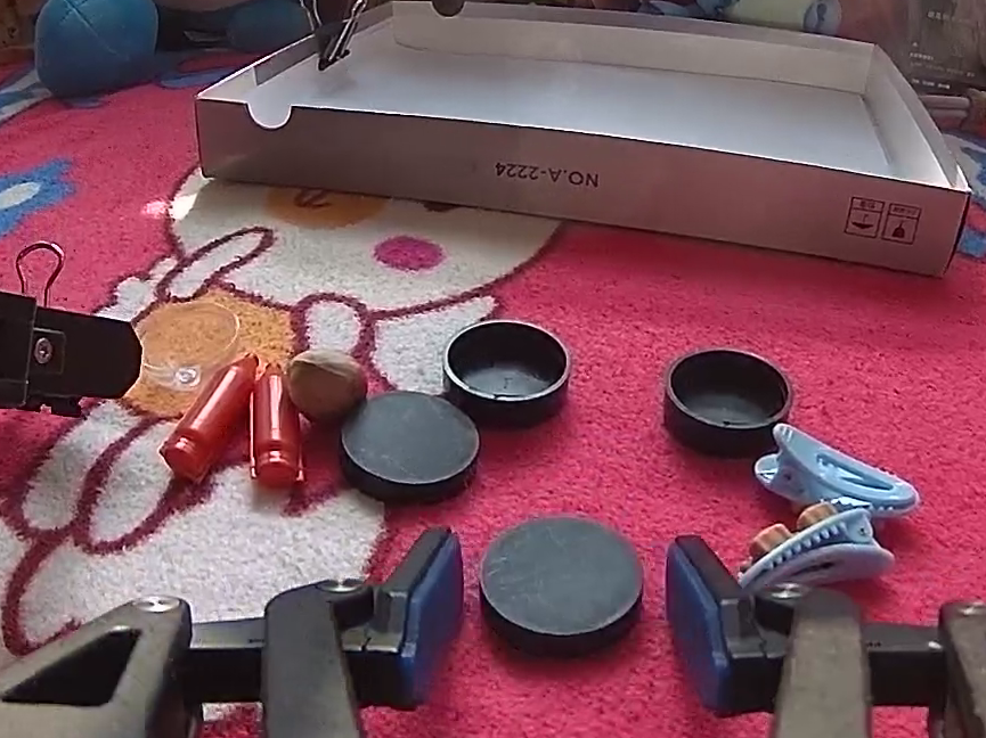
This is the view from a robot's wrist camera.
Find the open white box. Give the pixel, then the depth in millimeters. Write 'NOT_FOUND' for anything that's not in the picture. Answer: (583, 172), 295 mm
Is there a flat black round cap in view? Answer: yep
